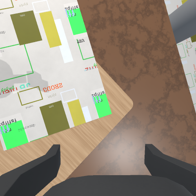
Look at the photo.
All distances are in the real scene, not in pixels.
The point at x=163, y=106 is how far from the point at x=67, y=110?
20.6 cm

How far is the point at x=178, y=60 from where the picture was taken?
37.3 cm

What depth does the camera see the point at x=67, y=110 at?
31.1 cm

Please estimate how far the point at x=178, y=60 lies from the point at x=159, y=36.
6.8 cm

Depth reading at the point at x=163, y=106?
36.0 cm

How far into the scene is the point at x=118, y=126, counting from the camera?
33.5 cm

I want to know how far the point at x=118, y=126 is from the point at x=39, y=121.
15.6 cm

